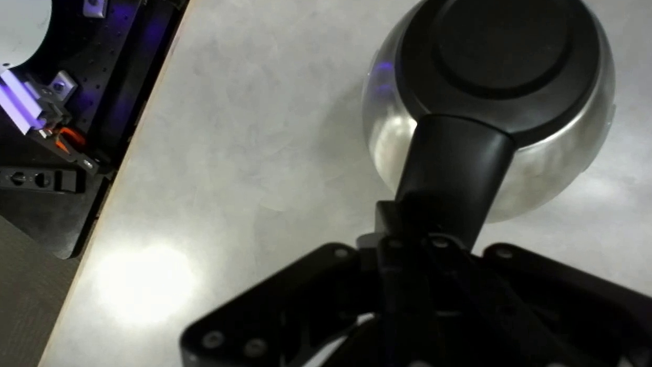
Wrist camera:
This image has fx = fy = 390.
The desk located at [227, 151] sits 447 millimetres from the camera.
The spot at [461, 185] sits 163 millimetres from the camera.
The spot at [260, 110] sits 437 millimetres from the camera.
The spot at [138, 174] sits 482 millimetres from the camera.
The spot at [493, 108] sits 162 millimetres from the camera.
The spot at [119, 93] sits 524 millimetres from the camera.
